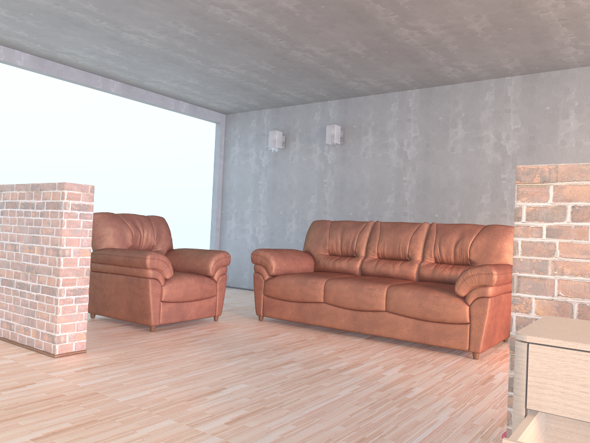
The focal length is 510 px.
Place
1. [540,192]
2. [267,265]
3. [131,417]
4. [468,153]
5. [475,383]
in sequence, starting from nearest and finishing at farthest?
[540,192] → [131,417] → [475,383] → [267,265] → [468,153]

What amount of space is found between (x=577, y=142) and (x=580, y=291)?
384cm

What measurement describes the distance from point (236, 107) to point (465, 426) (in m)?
5.47

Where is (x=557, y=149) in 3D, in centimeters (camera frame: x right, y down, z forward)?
(248, -68, 484)

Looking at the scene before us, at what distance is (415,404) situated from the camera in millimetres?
2520

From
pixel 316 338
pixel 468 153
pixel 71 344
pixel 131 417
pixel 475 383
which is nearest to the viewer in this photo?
pixel 131 417

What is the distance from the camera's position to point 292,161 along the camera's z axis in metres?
6.64

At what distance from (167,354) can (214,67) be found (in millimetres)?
3133

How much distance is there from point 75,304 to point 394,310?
222 centimetres

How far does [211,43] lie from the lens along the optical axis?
15.0 ft

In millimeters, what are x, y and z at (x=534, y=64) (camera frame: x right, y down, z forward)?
(2213, -1451, 4723)

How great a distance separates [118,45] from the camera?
186 inches

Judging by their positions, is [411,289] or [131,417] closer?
[131,417]

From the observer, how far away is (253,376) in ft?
9.38

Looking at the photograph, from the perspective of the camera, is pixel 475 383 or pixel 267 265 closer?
pixel 475 383

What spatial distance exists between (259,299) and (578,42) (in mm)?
3437

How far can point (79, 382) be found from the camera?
2613 millimetres

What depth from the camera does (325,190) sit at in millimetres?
6332

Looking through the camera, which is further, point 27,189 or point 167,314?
point 167,314

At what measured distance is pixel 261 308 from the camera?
15.1 ft

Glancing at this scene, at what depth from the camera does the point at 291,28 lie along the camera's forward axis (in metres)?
4.15

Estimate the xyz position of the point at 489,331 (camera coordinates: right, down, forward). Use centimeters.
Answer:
(135, 76, 356)

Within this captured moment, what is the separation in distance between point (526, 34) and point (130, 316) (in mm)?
3861
